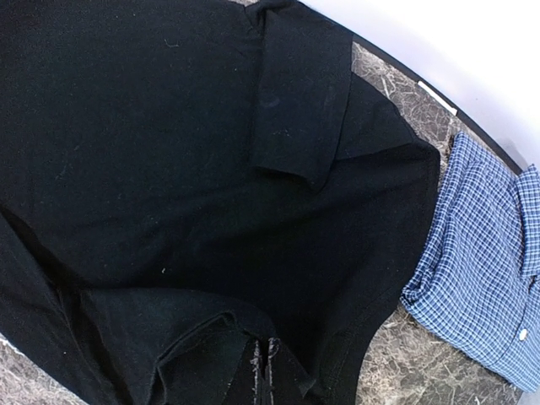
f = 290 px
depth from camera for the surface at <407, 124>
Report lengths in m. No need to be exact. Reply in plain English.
Its depth is about 0.24 m.
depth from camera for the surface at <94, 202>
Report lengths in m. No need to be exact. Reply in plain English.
Its depth is about 0.22 m.
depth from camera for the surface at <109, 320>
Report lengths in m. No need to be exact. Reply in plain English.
Its depth is about 0.19 m.
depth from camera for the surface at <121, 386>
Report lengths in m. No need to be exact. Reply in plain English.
Its depth is about 0.18 m.
